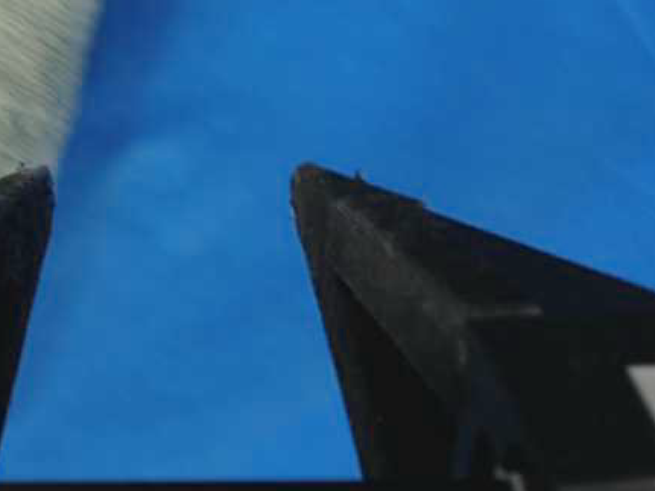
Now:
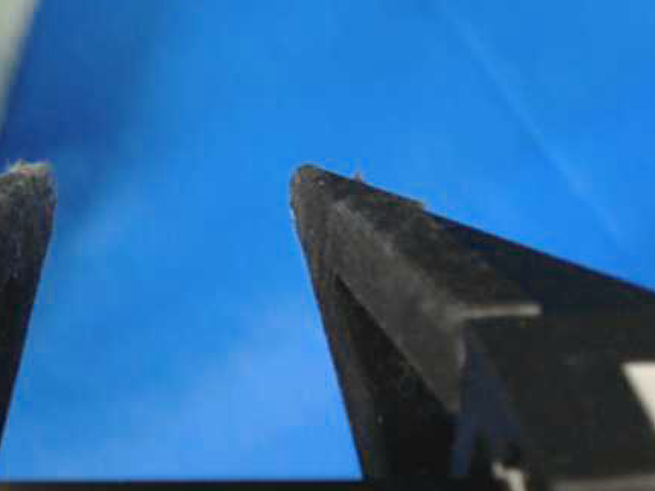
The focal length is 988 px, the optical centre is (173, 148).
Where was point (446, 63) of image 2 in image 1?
[581, 13]
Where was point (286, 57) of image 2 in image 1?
[400, 15]
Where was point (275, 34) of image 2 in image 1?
out of view
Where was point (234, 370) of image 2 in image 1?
hidden
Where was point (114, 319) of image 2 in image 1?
[225, 327]
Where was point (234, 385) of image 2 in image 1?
hidden
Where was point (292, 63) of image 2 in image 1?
[408, 22]
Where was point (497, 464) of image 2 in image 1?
on the gripper
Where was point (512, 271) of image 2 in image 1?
on the gripper
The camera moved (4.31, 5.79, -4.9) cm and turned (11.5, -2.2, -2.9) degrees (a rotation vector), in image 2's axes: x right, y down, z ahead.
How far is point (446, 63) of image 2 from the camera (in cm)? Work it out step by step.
In image 1: (581, 13)
Lens distortion: small
With the camera's turn undone = (581, 13) rotated by (-11.5, 2.2, 2.9) degrees = (625, 234)
Parallax in x = 625 - 446 = 179 px
Pixels from centre = 625 - 173 = 452 px
Depth = (focal length * move right - pixels from centre * move ahead) / parallax = (988 * 4.31 - 452 * (-4.9)) / 179 = (4258.28 - (-2214.8)) / 179 = 6473.08 / 179 = 36.2 cm
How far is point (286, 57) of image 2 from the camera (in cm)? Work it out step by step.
In image 1: (400, 15)
Lens distortion: small
With the camera's turn undone = (400, 15) rotated by (-11.5, 2.2, 2.9) degrees = (440, 226)
Parallax in y = 226 - 57 = 169 px
Pixels from centre = 226 - 148 = 78 px
Depth = (focal length * move down - pixels from centre * move ahead) / parallax = (988 * 5.79 - 78 * (-4.9)) / 169 = (5720.52 - (-382.2)) / 169 = 6102.72 / 169 = 36.1 cm
